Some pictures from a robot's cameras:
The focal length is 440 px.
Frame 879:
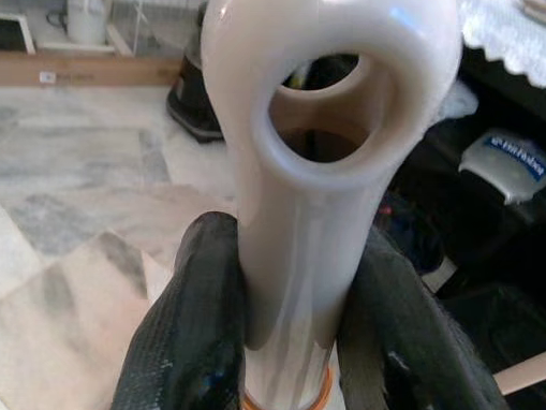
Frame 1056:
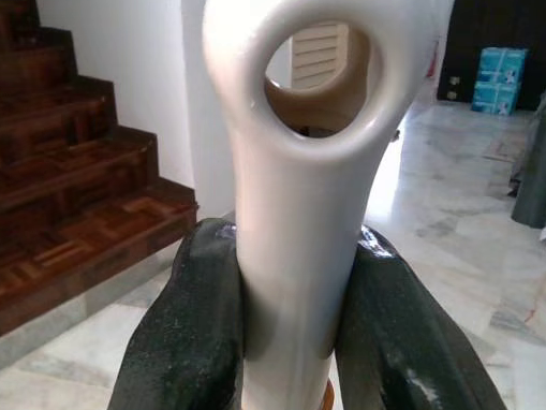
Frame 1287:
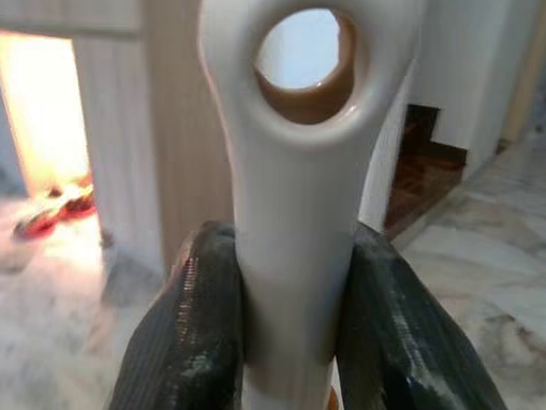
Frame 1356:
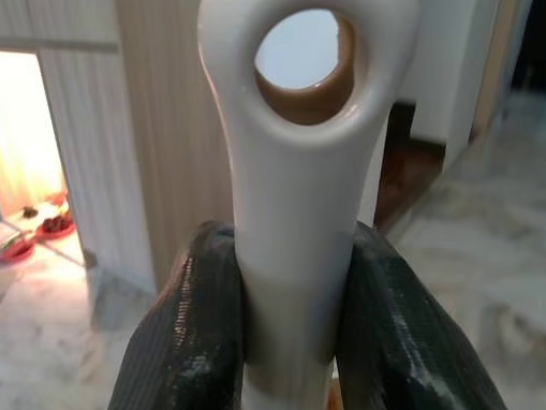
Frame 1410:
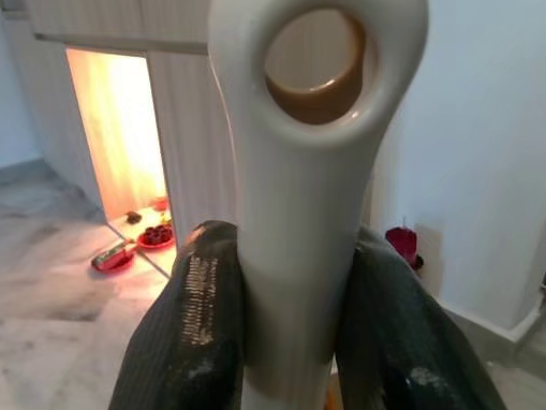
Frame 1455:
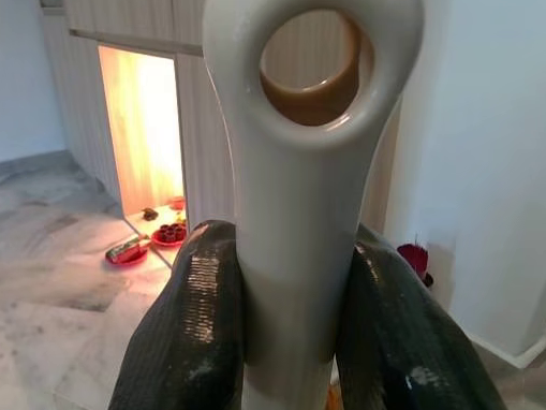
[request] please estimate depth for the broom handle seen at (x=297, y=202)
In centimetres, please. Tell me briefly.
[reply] Maybe 6.4 centimeters.
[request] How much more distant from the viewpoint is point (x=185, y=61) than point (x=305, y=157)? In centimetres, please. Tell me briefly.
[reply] Estimated 97.1 centimeters.
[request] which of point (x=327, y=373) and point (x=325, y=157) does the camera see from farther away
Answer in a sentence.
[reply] Point (x=327, y=373) is further.
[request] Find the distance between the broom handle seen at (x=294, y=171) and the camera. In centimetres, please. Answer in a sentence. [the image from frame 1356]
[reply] The depth is 6.2 centimeters.
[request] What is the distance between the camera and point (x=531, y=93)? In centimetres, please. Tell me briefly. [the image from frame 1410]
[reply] 85.5 centimeters, roughly.
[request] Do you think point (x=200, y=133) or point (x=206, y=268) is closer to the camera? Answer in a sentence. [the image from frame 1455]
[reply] Pretty sure it's point (x=206, y=268).
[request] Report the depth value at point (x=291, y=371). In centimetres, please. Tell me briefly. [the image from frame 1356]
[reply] Somewhere near 8.4 centimeters.
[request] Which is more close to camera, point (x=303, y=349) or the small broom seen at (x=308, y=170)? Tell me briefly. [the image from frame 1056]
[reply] Should be the small broom seen at (x=308, y=170).
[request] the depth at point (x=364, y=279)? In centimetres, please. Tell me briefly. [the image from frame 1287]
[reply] Maybe 7.1 centimeters.
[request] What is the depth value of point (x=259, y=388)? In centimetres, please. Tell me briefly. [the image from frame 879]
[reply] About 10.3 centimeters.
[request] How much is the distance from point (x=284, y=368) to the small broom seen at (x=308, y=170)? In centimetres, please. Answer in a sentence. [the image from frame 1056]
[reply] My estimate is 4.7 centimeters.
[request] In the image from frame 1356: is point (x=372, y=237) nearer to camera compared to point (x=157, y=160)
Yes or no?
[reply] yes
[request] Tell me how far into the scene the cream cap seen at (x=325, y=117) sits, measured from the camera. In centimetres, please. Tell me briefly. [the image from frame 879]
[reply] 6.5 centimeters from the camera.
